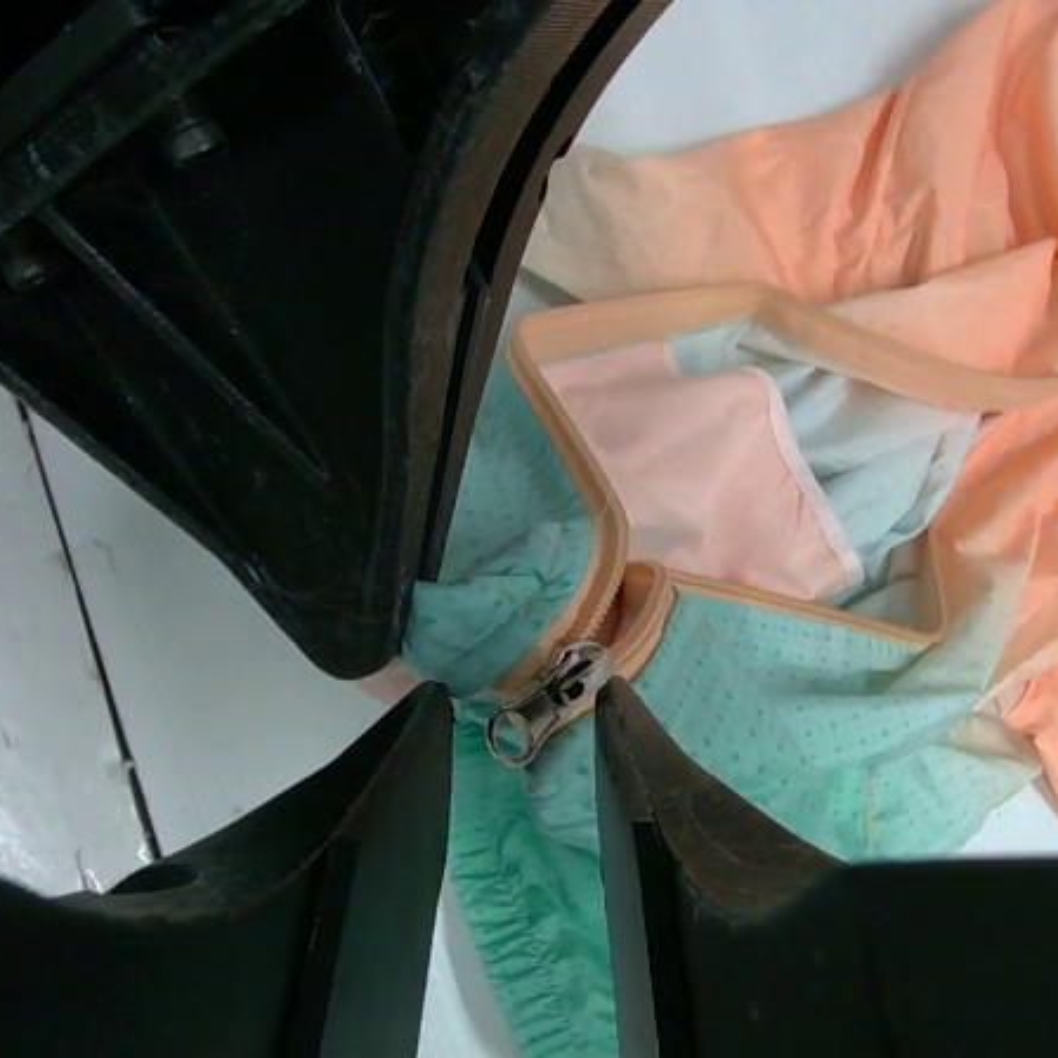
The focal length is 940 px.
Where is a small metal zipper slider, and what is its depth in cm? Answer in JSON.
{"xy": [527, 721], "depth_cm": 15.6}
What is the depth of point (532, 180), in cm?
12.0
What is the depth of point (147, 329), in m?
0.118
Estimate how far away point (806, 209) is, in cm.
41.3
